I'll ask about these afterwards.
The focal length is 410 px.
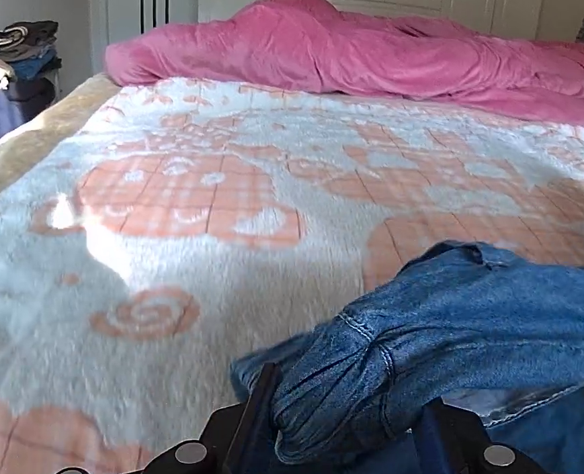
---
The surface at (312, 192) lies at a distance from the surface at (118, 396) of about 0.263 m.
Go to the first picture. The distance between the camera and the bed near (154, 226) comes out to 0.335 m.
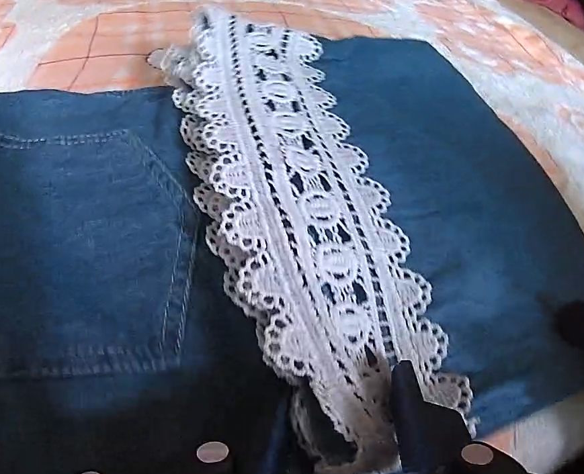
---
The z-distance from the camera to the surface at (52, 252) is 0.116 m.
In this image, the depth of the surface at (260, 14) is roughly 0.308 m.
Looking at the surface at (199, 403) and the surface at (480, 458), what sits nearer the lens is the surface at (480, 458).
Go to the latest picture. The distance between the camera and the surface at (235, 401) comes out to 0.103 m.
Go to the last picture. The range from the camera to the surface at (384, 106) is 0.191 m.
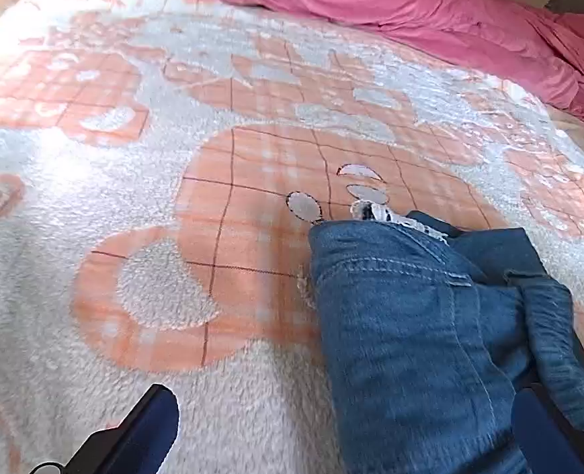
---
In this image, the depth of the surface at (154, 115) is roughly 0.332 m.
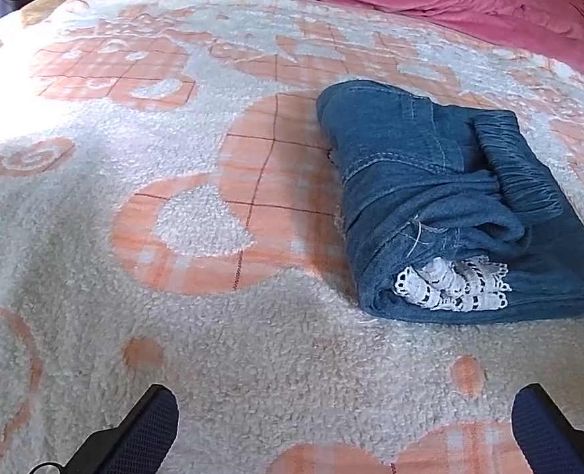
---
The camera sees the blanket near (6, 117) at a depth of 0.293 m.
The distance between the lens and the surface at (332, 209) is 0.247 m.
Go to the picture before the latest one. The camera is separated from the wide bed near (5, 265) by 0.191 m.
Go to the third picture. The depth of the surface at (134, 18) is 0.515 m.
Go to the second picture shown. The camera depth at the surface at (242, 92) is 0.158 m.
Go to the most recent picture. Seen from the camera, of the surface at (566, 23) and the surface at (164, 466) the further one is the surface at (566, 23).
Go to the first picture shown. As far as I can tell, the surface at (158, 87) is 0.641 m from the camera.
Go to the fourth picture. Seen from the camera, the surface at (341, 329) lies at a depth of 0.186 m.
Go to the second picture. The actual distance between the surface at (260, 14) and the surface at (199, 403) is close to 0.307 m.
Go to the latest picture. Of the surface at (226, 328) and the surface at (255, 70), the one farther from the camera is the surface at (255, 70).
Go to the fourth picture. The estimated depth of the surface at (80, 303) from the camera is 0.177 m.
